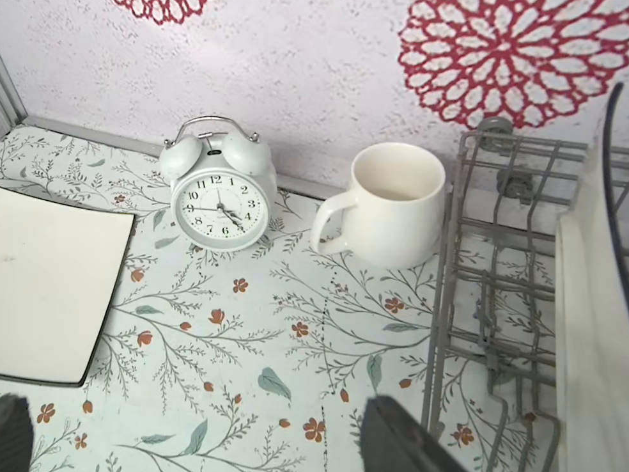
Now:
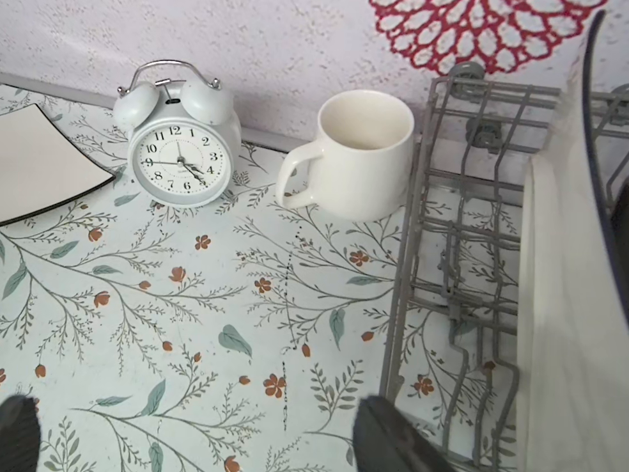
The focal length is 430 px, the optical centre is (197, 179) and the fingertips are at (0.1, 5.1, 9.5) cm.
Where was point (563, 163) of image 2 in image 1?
[590, 217]
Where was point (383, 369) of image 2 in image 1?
[422, 417]
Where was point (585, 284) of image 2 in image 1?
[613, 335]
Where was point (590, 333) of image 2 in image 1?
[622, 385]
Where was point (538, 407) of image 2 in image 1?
[576, 458]
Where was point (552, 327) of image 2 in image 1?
[585, 377]
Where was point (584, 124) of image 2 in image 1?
[608, 192]
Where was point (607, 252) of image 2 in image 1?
[627, 306]
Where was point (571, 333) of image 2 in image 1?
[603, 382]
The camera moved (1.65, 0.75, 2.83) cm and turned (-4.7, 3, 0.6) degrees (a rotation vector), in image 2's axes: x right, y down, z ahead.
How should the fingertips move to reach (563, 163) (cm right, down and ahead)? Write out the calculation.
Match in image 1: (590, 217)
Lens distortion: small, but non-square pixels can throw off triangulation
Depth by eye ≈ 18.3 cm
Right of the camera = (x - centre x) · depth / focal length = (563 - 197) · 18.3 / 430 = 15.6 cm
Down from the camera = (y - centre y) · depth / focal length = (163 - 179) · 18.3 / 430 = -0.7 cm
Offset = (right, down, depth) - fingertips = (15.6, -0.7, 18.3) - (0.1, 5.1, 9.5) = (15.5, -5.8, 8.8) cm
Between the fingers? no
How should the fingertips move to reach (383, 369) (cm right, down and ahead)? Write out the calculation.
Match in image 1: (422, 417)
Lens distortion: small
With the camera's turn undone = (422, 417) rotated by (4.7, -3, -0.6) degrees = (388, 366)
Disparity in x = 388 - 383 = 5 px, too small to triangulate
Depth by eye ≈ 29.5 cm
Right of the camera ≈ 12.8 cm
Down from the camera ≈ 12.2 cm
Offset = (right, down, depth) - fingertips = (12.8, 12.2, 29.5) - (0.1, 5.1, 9.5) = (12.7, 7.1, 20.0) cm
Between the fingers? no
